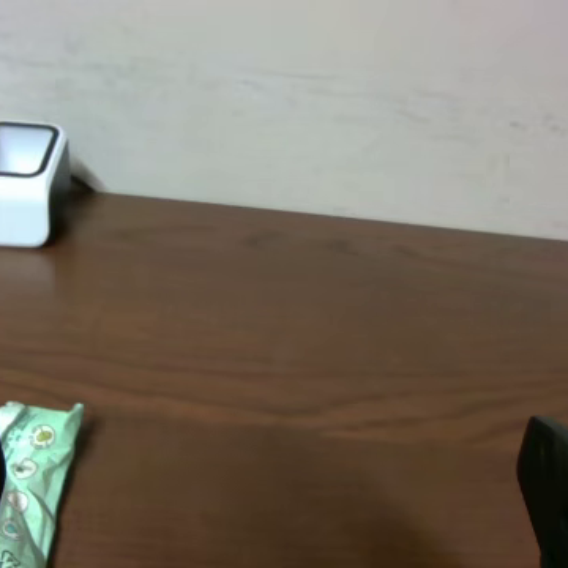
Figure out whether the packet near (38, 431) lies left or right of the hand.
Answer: left
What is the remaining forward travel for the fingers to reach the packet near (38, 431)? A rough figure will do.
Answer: 13 cm
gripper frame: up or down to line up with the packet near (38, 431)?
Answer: down
